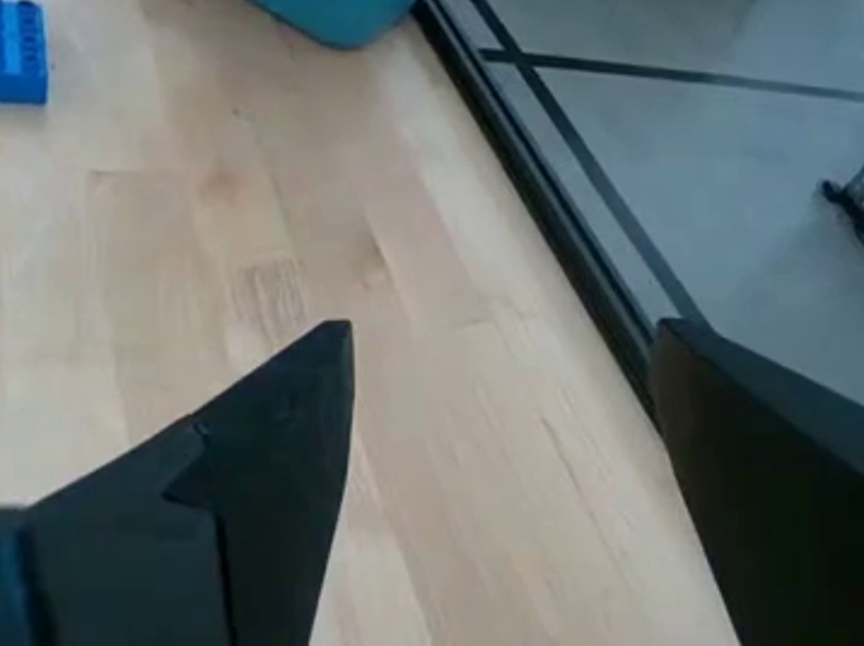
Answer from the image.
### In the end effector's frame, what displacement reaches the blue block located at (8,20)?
left 23.1 centimeters, up 1.0 centimeters, forward 31.9 centimeters

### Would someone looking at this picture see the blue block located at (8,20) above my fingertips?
yes

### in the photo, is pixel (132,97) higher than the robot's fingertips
yes

